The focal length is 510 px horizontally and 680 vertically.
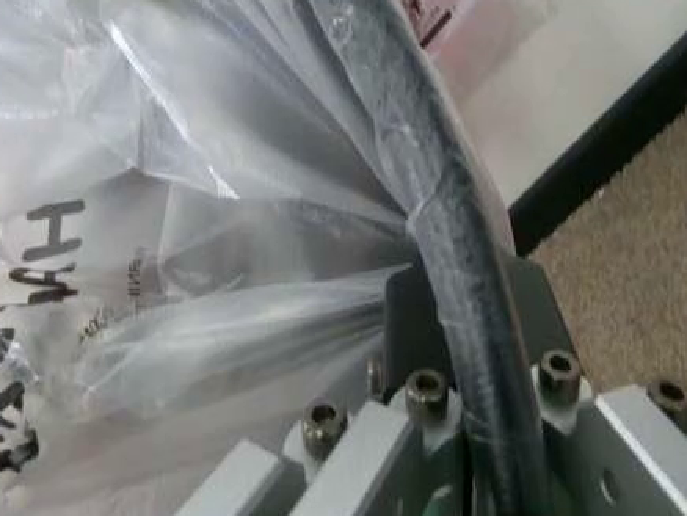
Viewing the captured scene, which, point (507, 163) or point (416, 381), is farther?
point (507, 163)

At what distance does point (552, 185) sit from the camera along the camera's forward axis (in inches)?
18.14

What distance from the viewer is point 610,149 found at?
437 mm

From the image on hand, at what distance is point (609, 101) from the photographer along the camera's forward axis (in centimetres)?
42.1

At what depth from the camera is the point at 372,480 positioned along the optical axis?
0.235 feet

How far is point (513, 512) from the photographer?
0.082m

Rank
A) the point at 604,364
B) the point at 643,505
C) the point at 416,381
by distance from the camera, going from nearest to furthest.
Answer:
the point at 643,505, the point at 416,381, the point at 604,364

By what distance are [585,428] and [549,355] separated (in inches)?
0.58

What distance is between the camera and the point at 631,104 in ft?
1.364

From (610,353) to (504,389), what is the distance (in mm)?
377

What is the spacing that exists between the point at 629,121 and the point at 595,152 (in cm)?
3.5

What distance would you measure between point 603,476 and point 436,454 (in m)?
0.027

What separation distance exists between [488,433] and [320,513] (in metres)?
0.031

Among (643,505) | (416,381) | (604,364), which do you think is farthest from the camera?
(604,364)

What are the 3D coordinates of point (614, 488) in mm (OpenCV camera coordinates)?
(42, 27, 75)

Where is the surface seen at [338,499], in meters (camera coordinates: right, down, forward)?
(-0.001, 0.024, 0.069)

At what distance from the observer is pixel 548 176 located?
1.502 ft

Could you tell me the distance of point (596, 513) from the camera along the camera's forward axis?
3.17 inches

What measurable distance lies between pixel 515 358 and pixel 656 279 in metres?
0.380

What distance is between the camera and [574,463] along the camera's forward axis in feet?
0.275

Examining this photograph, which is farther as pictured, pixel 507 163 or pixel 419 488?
pixel 507 163

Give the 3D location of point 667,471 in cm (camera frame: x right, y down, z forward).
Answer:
(4.3, 2.1, 6.4)
